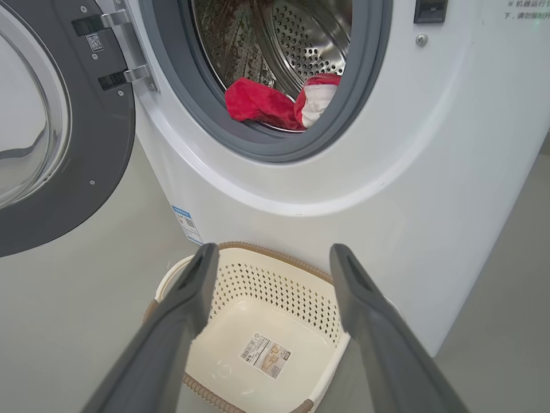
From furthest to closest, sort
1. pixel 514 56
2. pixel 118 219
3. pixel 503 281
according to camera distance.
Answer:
1. pixel 118 219
2. pixel 503 281
3. pixel 514 56

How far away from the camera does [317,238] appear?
1.393 feet

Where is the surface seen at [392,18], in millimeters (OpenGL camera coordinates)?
(97, 155, -229)

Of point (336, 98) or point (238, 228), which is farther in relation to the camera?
point (238, 228)

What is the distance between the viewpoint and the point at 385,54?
0.813 ft

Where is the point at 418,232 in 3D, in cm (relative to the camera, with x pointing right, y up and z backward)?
(16.0, -2.9, -31.4)

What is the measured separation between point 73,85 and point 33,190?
0.581 ft

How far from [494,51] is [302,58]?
1.552 feet

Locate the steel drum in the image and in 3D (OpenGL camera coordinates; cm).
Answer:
[311,39], at (7.8, 35.4, -59.1)

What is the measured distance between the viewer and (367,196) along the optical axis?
0.324 m

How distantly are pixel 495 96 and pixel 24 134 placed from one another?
555mm

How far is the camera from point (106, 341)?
55.8 cm

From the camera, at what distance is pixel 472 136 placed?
0.228m

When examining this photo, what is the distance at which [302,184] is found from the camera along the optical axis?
40.1 cm

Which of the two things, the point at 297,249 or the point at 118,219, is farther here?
the point at 118,219

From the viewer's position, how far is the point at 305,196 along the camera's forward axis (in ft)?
1.342

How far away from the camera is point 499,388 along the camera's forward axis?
402mm

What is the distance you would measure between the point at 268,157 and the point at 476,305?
1.503ft
